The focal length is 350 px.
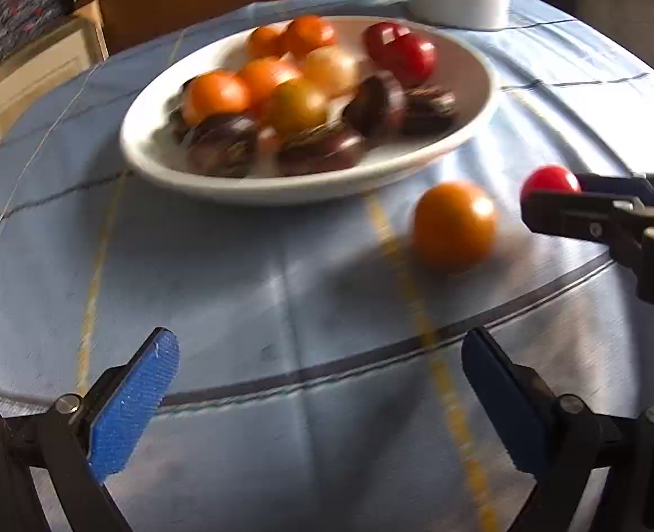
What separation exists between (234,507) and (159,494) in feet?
0.10

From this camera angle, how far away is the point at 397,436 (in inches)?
4.43

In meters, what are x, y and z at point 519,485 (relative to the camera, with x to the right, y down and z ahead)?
(0.069, 0.081, 0.093)

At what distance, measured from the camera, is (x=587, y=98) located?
22.6cm

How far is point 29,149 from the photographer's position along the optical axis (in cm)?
27.9

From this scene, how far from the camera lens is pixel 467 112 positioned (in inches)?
7.06

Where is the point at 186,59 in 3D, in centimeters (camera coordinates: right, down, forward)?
(-12.5, -17.9, 24.9)

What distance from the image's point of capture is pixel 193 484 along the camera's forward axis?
0.11 meters

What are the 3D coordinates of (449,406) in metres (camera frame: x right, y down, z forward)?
(0.045, 0.053, 0.116)

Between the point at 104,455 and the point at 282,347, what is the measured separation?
0.277ft

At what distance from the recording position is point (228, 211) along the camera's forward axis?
0.18m

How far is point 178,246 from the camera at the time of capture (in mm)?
173

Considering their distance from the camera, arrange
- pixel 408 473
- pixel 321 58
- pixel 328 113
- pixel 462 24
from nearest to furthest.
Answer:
1. pixel 408 473
2. pixel 328 113
3. pixel 321 58
4. pixel 462 24

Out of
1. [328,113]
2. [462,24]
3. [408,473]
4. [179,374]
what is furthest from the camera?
[462,24]

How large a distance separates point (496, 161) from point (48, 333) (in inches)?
11.06

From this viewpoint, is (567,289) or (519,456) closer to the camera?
(519,456)

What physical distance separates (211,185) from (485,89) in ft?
0.54

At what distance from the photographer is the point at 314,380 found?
128 millimetres

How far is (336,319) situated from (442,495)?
0.08 meters

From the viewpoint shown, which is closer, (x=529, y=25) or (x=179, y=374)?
(x=179, y=374)

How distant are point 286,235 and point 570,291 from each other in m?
0.14

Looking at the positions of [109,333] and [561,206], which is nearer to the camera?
[561,206]

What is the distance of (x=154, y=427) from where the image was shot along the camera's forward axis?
119 millimetres
